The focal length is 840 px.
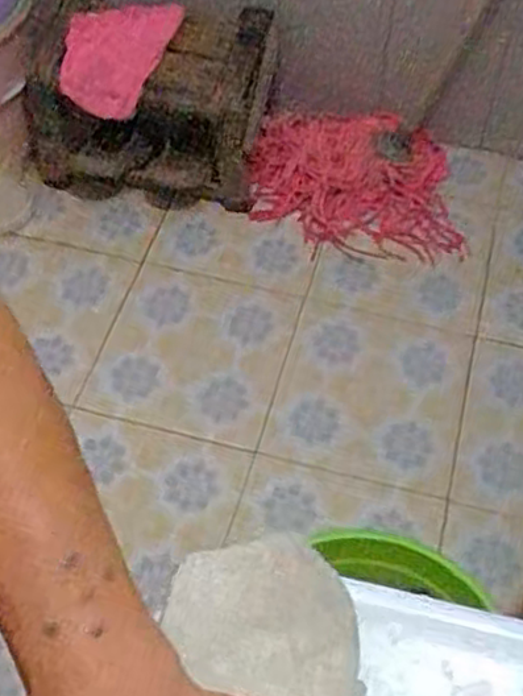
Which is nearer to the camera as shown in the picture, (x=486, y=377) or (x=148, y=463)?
(x=148, y=463)

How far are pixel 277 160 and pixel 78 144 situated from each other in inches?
14.23

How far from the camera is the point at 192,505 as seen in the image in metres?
0.350

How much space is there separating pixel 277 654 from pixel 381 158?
1.239m

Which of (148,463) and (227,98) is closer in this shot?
(148,463)

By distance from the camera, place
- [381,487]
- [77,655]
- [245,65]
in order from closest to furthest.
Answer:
[77,655] < [381,487] < [245,65]

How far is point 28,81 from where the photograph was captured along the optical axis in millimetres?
1476

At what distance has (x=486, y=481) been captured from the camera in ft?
4.135

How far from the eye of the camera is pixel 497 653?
15.30 inches

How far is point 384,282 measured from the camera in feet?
4.720

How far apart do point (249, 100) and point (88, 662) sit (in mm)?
1257

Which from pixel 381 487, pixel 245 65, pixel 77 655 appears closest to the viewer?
pixel 77 655

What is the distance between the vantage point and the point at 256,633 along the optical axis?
1.235 ft

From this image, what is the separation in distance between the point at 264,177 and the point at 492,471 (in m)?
0.676

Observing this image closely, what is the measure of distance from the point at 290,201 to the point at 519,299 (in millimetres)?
451

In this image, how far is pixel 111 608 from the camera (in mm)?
314

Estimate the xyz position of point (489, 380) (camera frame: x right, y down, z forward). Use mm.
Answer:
(372, 53, 1352)

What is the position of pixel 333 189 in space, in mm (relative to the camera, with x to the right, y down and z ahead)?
(132, -290, 1510)

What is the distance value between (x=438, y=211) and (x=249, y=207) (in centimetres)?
34.2

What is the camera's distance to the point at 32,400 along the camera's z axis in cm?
34.2

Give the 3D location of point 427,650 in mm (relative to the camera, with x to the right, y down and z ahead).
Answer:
(77, 139, 393)

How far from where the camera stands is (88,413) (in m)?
0.377

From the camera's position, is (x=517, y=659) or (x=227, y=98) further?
(x=227, y=98)
